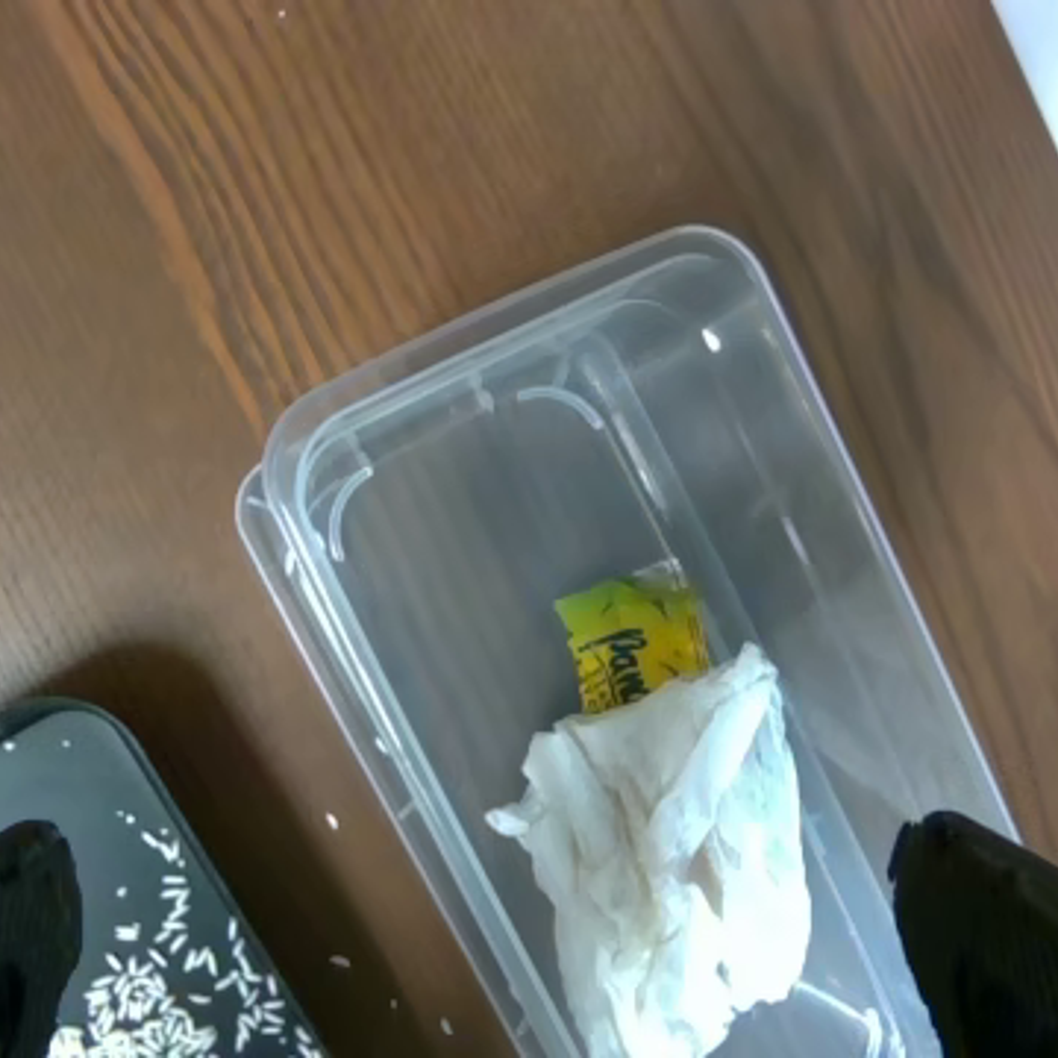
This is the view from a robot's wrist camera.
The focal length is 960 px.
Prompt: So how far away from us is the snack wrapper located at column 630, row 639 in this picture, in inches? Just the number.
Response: 12.3

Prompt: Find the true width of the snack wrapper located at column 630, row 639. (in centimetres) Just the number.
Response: 4.4

